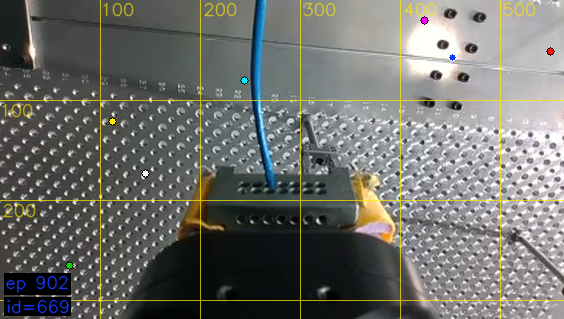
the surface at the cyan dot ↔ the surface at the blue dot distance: 0.228 meters
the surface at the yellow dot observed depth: 0.462 meters
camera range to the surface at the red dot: 0.431 meters
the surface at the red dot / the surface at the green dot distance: 0.612 meters
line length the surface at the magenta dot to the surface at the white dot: 0.350 meters
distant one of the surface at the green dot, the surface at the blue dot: the surface at the green dot
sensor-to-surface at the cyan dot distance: 0.446 meters
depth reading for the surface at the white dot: 0.466 meters
